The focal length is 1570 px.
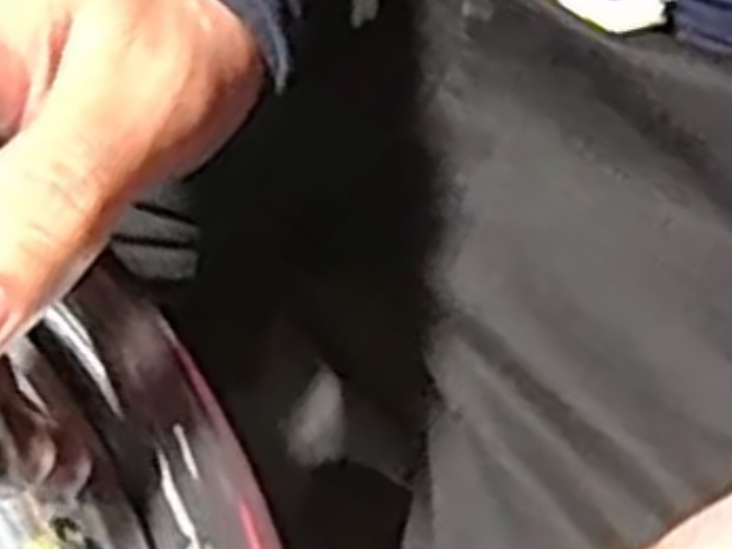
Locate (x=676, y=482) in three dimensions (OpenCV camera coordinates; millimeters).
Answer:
(63, 42, 330)

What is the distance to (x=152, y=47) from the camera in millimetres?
269

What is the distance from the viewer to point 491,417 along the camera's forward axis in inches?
14.60

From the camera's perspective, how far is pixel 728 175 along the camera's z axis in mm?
359

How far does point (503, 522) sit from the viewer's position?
0.364 m

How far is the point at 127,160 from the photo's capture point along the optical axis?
25.8cm

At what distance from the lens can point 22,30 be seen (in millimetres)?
264

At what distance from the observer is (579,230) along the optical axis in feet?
1.226

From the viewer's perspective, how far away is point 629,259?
36.8 centimetres

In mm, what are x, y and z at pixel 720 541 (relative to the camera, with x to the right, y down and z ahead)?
(62, 47, 285)

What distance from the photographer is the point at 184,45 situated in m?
0.272
